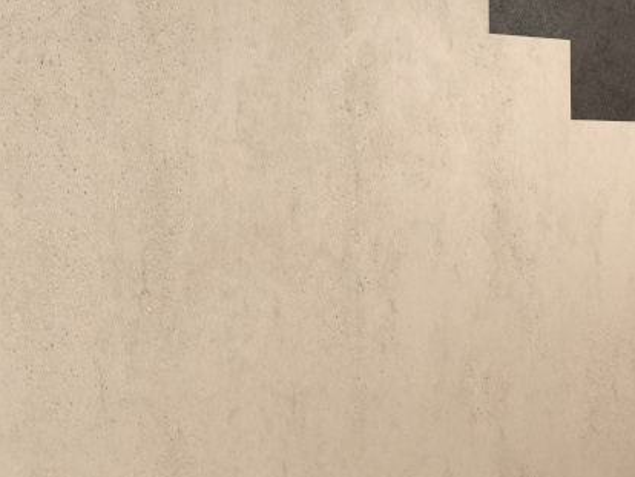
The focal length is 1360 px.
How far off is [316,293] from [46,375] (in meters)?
0.58

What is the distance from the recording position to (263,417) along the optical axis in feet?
8.54

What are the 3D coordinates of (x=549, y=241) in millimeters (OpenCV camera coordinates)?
(524, 7, 3047)

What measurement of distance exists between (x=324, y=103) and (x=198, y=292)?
461mm

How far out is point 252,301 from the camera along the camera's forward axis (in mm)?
2586

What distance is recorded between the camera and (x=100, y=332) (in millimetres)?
2402

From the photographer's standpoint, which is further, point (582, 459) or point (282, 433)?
point (582, 459)

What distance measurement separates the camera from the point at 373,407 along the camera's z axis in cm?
276

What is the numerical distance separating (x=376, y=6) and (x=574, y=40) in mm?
1627

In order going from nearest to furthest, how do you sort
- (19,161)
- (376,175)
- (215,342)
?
(19,161) → (215,342) → (376,175)

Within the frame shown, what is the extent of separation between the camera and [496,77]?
294cm

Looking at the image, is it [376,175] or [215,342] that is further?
[376,175]

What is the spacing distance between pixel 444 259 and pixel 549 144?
0.40 m

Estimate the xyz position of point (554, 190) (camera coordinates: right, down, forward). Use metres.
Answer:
(0.54, -0.11, 3.05)

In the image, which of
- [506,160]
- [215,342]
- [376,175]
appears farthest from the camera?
[506,160]

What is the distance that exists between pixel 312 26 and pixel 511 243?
0.69 meters

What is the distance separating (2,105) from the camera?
2.29 metres

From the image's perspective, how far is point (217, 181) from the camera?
2538 mm

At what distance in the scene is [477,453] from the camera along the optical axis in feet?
9.60

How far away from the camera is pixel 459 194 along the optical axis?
9.47ft

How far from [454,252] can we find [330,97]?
450 mm

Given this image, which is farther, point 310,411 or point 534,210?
point 534,210

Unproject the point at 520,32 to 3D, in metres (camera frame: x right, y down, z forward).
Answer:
(0.61, -0.62, 4.08)
